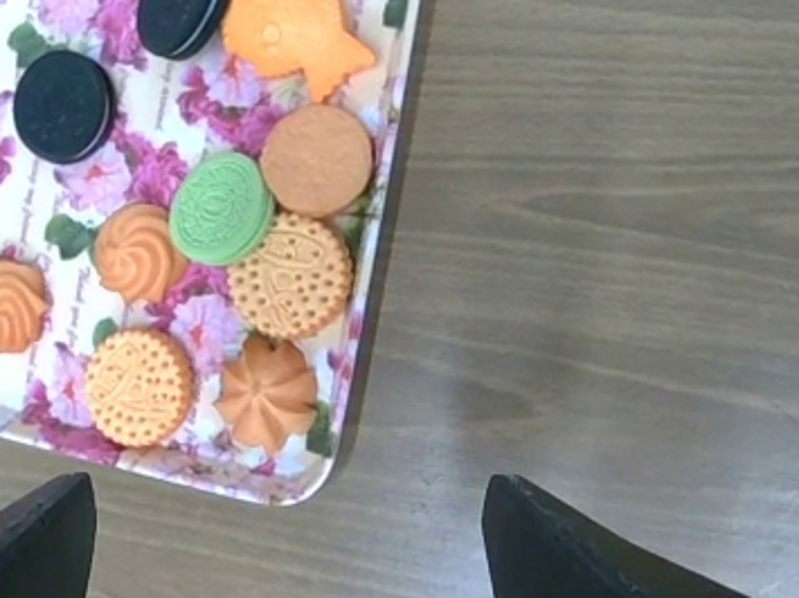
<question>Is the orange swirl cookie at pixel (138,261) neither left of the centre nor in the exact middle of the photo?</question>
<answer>no</answer>
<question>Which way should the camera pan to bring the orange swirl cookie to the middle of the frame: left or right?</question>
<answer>left</answer>
